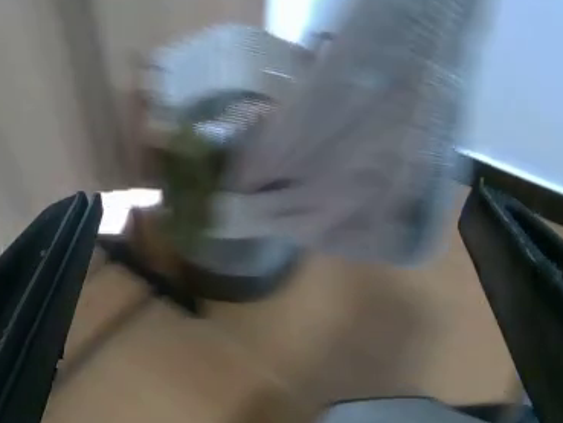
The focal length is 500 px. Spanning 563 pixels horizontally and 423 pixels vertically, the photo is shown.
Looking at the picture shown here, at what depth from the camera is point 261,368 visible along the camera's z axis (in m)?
1.00

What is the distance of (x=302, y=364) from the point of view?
39.90 inches

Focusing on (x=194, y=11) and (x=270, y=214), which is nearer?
(x=270, y=214)

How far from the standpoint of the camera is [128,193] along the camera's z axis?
1261 mm

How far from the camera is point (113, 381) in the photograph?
3.108ft

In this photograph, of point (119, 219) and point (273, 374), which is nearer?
point (273, 374)

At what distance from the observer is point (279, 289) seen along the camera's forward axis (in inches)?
44.49

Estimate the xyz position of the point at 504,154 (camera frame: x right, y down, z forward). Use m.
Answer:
(0.570, -0.144, 1.328)

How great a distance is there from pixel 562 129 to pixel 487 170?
200mm

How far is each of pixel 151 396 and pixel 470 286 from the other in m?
0.75

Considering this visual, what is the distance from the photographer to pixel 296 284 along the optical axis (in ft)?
3.76

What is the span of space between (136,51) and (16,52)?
0.922 ft

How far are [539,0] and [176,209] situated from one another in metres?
0.88

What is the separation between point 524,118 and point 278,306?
0.74 m

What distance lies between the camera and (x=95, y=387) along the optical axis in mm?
934

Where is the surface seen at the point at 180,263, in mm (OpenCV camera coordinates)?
(-217, 112, 1054)

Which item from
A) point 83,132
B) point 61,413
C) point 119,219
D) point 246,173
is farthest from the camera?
point 119,219

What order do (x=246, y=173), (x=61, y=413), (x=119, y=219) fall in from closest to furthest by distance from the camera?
(x=246, y=173) → (x=61, y=413) → (x=119, y=219)

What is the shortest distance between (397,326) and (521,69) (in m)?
0.65

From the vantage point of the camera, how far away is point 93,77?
100.8 centimetres

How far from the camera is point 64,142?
1.02 meters

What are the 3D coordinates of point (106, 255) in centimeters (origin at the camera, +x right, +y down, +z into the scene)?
(-41.4, 10.5, 114.2)

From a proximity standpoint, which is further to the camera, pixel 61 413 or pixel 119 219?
pixel 119 219
